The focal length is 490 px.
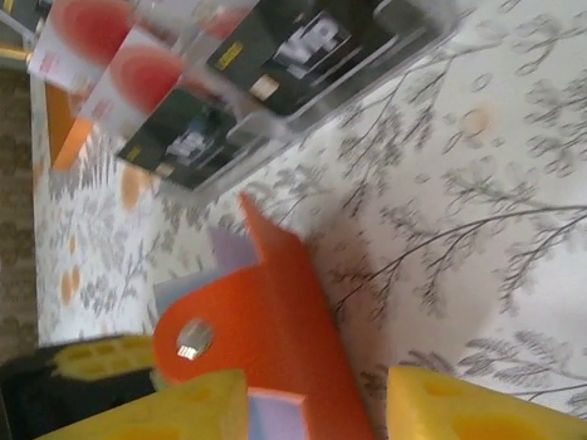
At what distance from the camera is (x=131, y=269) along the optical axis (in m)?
0.407

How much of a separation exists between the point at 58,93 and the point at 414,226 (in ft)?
1.589

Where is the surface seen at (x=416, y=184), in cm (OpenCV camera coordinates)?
(4.6, -1.4, 18.3)

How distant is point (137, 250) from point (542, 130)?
1.063 feet

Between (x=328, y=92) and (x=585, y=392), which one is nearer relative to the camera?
(x=585, y=392)

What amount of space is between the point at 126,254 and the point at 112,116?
0.170 metres

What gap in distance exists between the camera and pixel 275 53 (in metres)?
0.196

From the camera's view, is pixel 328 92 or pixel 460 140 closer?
pixel 460 140

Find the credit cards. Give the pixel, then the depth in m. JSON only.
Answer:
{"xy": [283, 42], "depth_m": 0.191}

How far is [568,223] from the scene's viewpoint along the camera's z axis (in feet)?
0.459

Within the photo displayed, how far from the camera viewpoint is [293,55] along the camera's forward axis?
0.195m

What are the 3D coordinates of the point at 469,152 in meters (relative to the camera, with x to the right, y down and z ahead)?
(0.061, -0.023, 0.166)

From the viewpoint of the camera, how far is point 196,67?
216 mm

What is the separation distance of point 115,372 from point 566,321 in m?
0.170

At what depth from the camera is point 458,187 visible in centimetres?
16.9

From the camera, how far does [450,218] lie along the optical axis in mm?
172

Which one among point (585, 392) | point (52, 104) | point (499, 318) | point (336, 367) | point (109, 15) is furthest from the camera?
point (52, 104)

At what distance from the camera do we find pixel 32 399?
0.191 m
